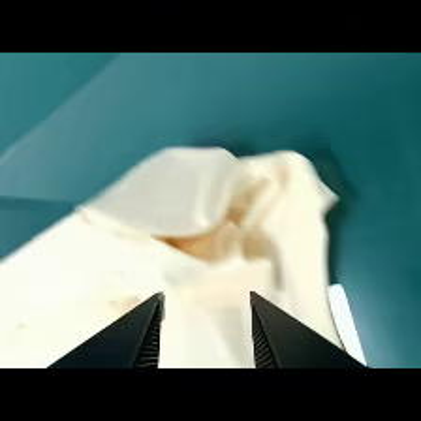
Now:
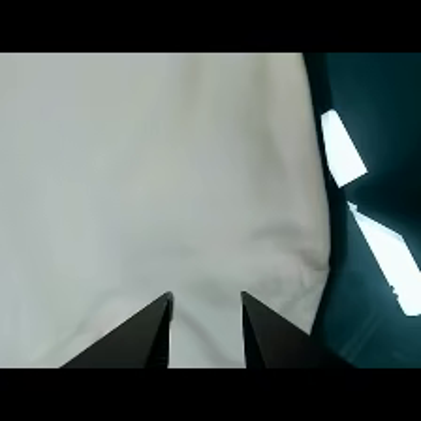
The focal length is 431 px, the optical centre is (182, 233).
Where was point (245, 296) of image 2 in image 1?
on the gripper
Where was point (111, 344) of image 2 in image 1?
on the gripper
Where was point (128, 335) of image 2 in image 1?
on the gripper
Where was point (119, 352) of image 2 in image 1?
on the gripper
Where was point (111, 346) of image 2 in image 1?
on the gripper
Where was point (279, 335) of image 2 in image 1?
on the gripper
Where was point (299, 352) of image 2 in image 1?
on the gripper
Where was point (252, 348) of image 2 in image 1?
on the gripper
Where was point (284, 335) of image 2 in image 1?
on the gripper
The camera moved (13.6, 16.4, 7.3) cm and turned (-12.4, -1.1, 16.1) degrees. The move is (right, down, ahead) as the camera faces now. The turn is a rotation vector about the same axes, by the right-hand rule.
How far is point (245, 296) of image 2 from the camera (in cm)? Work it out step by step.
Same point in image 1: it moves with the camera, so can't triangulate
Estimated depth ≈ 19.2 cm
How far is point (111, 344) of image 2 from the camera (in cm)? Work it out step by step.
Same point in image 1: it moves with the camera, so can't triangulate
Estimated depth ≈ 14.2 cm
